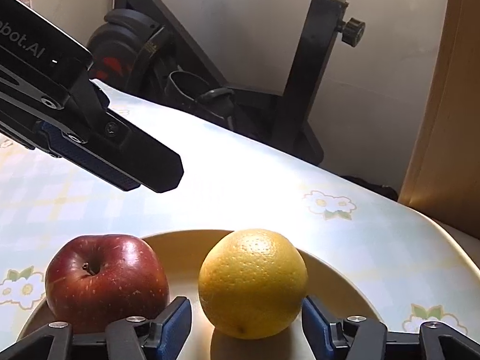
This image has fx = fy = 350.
Operator: If the dark red shiny apple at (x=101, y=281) drifted to the left in the image and the small yellow-green round fruit at (x=253, y=274) didn't move, would the two get closer horizontally?
a: no
b: yes
Robot: a
Operator: Suppose the image were accidentally flipped horizontally. Would the small yellow-green round fruit at (x=253, y=274) then show up to the left or right of the dark red shiny apple?
a: right
b: left
Robot: b
